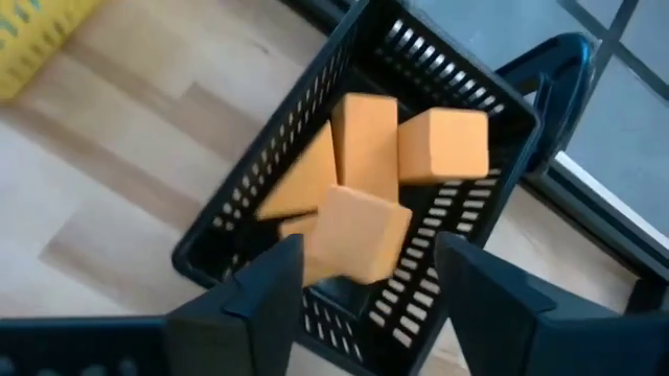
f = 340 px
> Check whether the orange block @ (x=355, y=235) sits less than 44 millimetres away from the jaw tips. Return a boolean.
true
